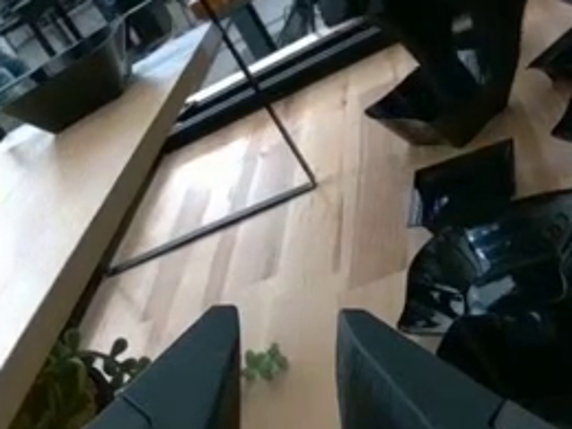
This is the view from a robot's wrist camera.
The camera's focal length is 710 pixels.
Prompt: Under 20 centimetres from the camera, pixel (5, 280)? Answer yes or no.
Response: No

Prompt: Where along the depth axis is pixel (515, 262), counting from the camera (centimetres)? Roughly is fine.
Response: 34

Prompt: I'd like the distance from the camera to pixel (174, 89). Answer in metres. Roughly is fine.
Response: 0.42

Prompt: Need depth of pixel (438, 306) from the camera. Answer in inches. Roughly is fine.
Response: 14

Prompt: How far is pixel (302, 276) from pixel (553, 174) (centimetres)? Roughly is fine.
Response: 17

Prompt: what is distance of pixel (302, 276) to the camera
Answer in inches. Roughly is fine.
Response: 19

